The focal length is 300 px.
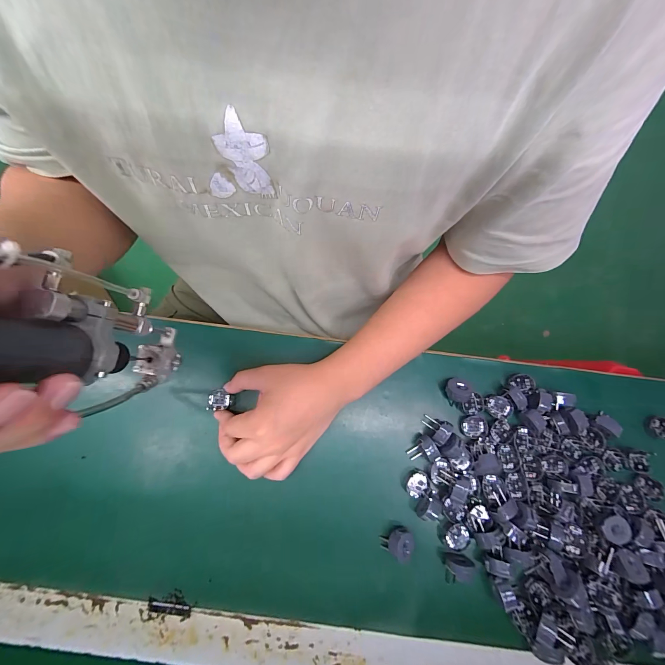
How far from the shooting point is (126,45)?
16.0 cm

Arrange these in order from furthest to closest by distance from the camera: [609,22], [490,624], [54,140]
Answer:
[490,624] → [54,140] → [609,22]

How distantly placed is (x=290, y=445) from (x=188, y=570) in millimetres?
171

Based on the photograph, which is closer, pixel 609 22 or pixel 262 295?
pixel 609 22

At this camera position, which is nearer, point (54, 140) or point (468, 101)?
point (468, 101)

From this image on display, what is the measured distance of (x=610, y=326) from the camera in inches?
42.27

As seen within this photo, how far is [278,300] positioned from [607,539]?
0.437 m

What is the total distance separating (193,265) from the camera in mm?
330

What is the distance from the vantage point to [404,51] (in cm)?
14.6

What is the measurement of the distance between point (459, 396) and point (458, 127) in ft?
0.878

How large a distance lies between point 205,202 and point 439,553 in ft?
1.368

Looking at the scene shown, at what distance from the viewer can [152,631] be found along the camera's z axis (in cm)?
31.0

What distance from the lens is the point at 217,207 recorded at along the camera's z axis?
0.248 meters

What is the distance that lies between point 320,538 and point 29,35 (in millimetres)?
449

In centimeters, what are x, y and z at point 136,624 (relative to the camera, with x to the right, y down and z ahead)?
(-19.6, 29.3, 31.1)

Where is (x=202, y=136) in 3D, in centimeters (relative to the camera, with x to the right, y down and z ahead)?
(-8.6, -13.0, 19.8)

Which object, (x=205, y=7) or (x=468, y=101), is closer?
(x=205, y=7)

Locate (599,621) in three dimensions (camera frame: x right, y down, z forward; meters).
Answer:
(0.262, 0.283, 0.298)

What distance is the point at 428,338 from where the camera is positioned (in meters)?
0.333

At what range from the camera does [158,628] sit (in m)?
0.310

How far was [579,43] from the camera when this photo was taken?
141mm

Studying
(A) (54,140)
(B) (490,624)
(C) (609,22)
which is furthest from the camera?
(B) (490,624)

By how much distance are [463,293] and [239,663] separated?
0.439m
